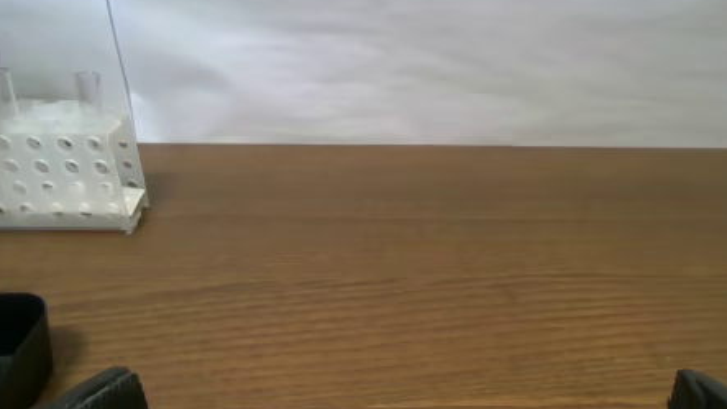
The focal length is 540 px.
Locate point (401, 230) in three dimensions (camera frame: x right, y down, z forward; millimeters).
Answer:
(35, 24, 480)

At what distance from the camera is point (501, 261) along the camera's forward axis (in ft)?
1.439

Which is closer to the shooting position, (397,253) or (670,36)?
(397,253)

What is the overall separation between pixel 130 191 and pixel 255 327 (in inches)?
7.73

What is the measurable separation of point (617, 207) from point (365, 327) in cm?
31.0

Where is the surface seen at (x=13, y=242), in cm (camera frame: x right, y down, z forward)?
(-28.3, 3.2, 45.6)

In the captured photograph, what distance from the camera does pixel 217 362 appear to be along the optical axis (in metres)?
0.340

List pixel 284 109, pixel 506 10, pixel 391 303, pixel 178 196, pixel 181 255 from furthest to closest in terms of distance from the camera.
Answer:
pixel 284 109, pixel 506 10, pixel 178 196, pixel 181 255, pixel 391 303

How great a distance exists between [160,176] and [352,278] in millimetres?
256

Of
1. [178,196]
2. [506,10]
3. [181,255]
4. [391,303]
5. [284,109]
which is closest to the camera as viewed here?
[391,303]

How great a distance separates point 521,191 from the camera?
0.548 metres

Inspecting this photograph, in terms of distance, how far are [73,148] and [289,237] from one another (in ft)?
0.587

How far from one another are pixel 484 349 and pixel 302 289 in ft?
0.462

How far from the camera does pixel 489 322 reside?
0.373 meters

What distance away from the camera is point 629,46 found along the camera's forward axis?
59.6cm

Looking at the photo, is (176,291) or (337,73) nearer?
(176,291)

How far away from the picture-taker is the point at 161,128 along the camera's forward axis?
2.031ft

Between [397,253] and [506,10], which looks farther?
[506,10]

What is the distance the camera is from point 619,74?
0.612 m

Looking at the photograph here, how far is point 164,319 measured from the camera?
0.375 metres

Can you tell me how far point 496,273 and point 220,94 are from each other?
0.362m

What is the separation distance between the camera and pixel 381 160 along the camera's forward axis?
0.608m

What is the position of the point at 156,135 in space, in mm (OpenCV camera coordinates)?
(-229, -76, 623)
